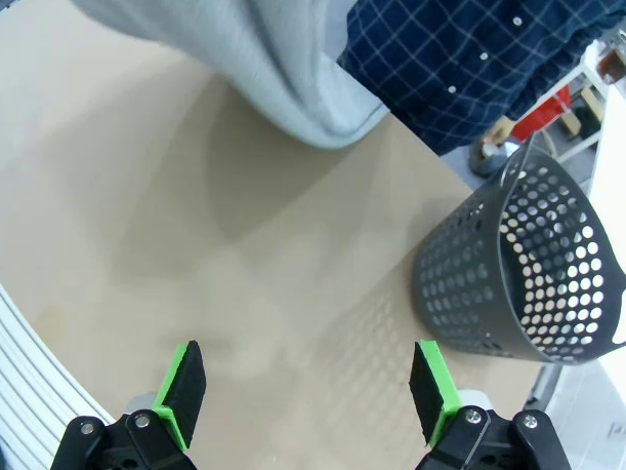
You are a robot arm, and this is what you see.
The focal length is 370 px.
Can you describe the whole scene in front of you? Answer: A pale tan surface fills most of the view, with a dark grey perforated basket standing on the right and light grey fabric hanging over the top. Someone in a dark blue checked shirt is at the upper edge, with a cluttered background in the top right corner. Two black gripper fingers with bright green edges reach in from the bottom, and a white ridged object sits at the lower left.
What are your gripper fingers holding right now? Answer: Nothing; they are open and empty.
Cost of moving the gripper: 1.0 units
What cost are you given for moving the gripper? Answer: The cost given for moving the gripper is 1.0 units.
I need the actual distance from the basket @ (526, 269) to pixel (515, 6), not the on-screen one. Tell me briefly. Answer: Looks like 385 millimeters.
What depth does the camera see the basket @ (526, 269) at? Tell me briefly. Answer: 508 millimeters or so.
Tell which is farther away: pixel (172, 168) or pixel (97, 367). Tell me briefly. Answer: Pixel (172, 168) is the farther one.
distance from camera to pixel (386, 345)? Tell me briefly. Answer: It's roughly 455 millimeters from the lens.
